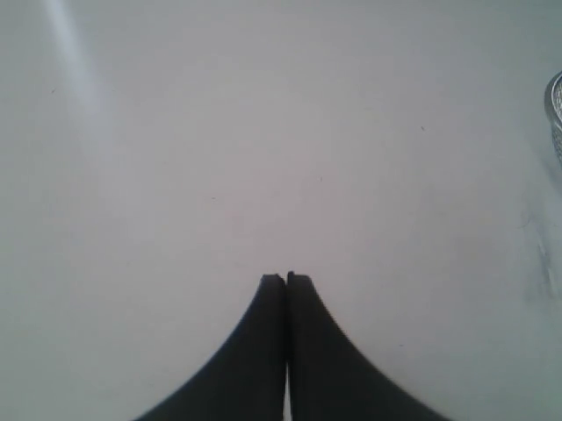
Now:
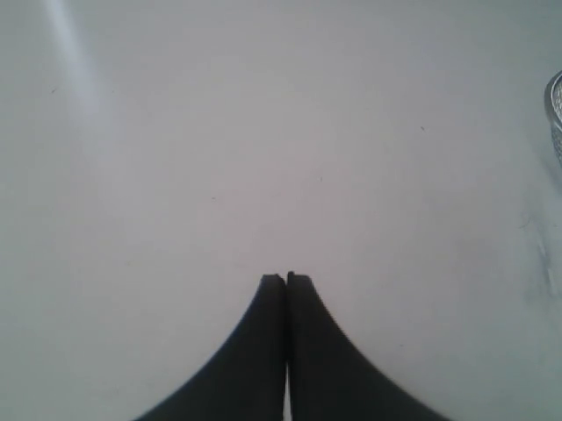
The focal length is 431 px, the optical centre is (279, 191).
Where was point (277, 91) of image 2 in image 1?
[276, 91]
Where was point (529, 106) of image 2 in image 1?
[528, 107]
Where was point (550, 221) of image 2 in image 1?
[550, 221]
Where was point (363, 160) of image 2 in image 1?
[363, 160]
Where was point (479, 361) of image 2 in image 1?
[479, 361]
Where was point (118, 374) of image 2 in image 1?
[118, 373]
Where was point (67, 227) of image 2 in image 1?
[66, 226]
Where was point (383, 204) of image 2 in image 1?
[383, 204]
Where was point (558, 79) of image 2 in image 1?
[558, 80]
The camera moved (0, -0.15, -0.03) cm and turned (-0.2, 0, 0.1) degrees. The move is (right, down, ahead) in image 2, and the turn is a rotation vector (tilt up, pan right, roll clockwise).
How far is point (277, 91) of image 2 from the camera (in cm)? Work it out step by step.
Match in image 1: (276, 91)
Lens distortion: small
Without the rotation = (276, 91) rotated by (0.2, 0, -0.1) degrees = (276, 89)
Shift in y = 89 − 91 = -2 px, too small to triangulate
Depth by eye ≈ 44.2 cm
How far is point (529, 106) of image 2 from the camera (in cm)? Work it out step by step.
Match in image 1: (528, 107)
Lens distortion: small
Without the rotation = (528, 107) rotated by (0.2, 0, -0.1) degrees = (528, 105)
Shift in x = 528 − 529 = -1 px, too small to triangulate
Depth by eye ≈ 43.0 cm
